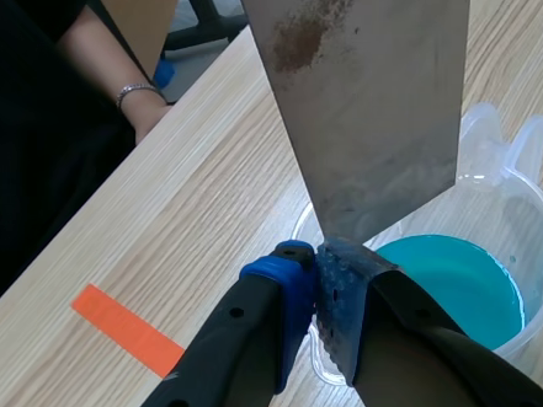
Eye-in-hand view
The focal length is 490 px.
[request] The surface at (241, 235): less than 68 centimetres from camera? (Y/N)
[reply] Y
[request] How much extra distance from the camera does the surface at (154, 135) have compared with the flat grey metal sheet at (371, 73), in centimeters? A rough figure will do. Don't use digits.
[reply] Thirty-one centimetres
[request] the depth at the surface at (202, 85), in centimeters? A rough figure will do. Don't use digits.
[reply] Forty-three centimetres
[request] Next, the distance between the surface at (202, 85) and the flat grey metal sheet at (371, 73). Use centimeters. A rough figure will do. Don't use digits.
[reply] Thirty-five centimetres
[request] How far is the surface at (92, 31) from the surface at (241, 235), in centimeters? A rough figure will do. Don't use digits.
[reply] Fifty centimetres
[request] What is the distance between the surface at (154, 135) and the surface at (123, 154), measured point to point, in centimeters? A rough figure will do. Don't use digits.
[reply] Twenty-two centimetres
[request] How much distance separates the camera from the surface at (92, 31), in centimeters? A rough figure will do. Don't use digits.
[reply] Sixty-eight centimetres
